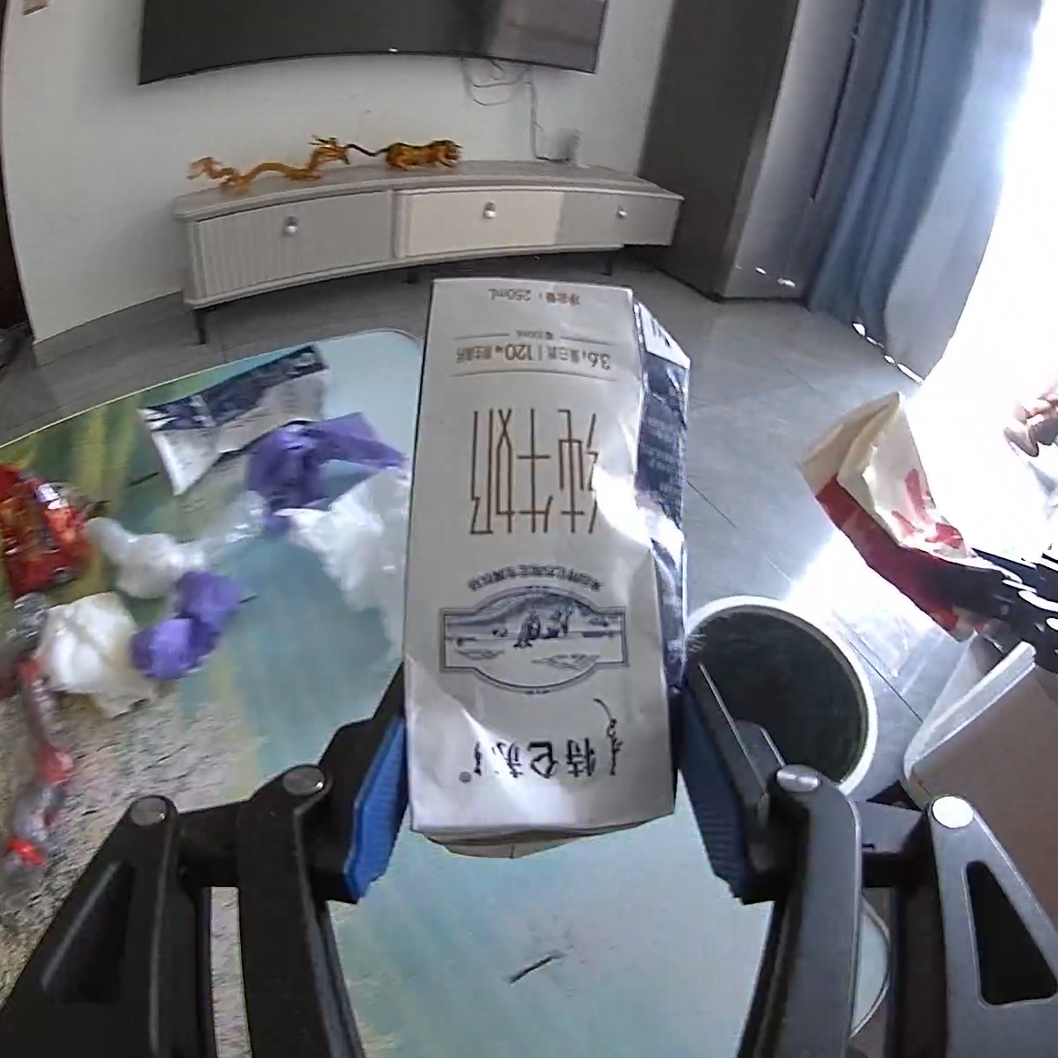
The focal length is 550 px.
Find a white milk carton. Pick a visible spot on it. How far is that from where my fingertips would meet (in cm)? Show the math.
Where the fingertips would meet: pixel (550, 673), depth ~ 13.1 cm
White milk carton: pixel (546, 511), depth ~ 10.9 cm
Forward = object depth - fingertip depth = 10.9 - 13.1 = -2.2 cm
Right of the fingertips ~ -0.1 cm
Down from the fingertips ~ -3.9 cm
Straight-line distance = sqrt(forward**2 + right**2 + down**2) = sqrt((-2.2)**2 + (-0.1)**2 + (-3.9)**2) = 4.5 cm
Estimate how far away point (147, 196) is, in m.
1.065
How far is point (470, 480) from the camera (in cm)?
11.0
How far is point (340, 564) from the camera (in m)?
0.256
